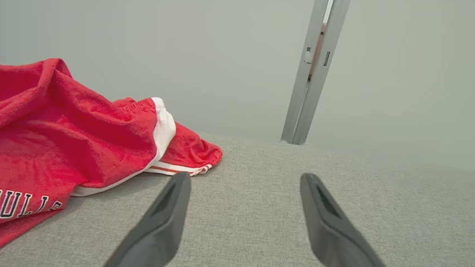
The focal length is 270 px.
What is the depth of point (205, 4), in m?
0.632
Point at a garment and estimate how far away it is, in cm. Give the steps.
Position in the image: (38, 143)
Edges: (2, 66), (58, 211)
Size in the image = sqrt((58 - 2)**2 + (211 - 66)**2) = 155 px
Real size ~ 15.1 cm
Distance = focal length * real size / size in the image = 270 * 15.1 / 155 = 26.3 cm
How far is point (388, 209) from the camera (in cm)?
33.5
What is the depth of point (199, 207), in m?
0.291
